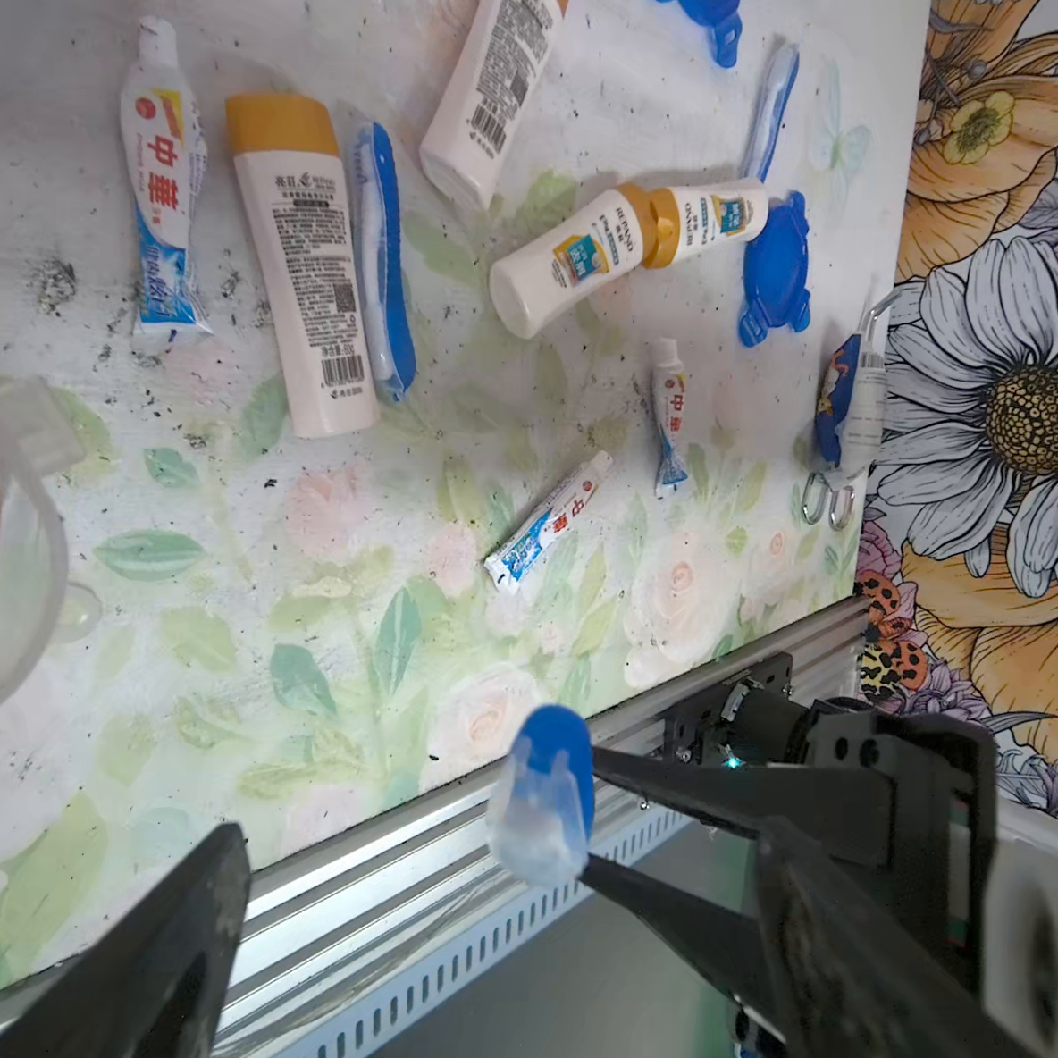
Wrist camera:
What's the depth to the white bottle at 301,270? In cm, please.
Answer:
23.0 centimeters
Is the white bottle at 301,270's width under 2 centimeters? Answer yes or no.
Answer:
no
